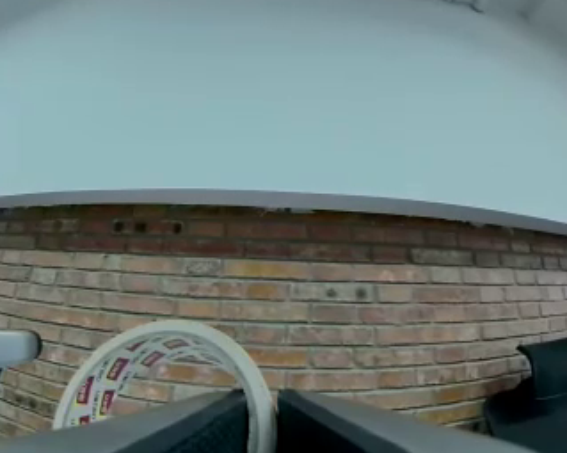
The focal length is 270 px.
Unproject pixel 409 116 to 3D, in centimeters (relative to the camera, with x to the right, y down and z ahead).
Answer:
(42.2, -37.2, 84.6)

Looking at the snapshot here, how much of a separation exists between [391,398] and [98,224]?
1058 millimetres

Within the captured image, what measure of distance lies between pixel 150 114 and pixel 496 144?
120.2 centimetres

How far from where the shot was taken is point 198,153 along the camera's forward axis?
72.6 centimetres

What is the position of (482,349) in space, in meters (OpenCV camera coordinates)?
(0.658, 0.379, 0.721)

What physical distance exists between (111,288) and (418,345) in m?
0.942

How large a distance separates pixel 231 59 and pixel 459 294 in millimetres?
1110

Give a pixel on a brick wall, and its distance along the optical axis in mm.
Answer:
[406, 336], 718 mm

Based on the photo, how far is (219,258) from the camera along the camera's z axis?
76.1cm

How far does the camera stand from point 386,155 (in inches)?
30.39

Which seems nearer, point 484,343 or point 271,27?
point 484,343

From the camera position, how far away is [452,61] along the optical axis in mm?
1018

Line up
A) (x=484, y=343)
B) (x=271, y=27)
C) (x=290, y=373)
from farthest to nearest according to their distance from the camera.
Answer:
(x=271, y=27), (x=484, y=343), (x=290, y=373)

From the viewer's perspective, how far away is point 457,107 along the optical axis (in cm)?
89.9

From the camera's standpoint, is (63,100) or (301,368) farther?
(63,100)

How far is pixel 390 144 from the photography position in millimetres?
790

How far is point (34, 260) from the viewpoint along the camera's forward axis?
713 millimetres

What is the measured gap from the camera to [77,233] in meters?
0.759

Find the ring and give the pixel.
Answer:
(159, 350)
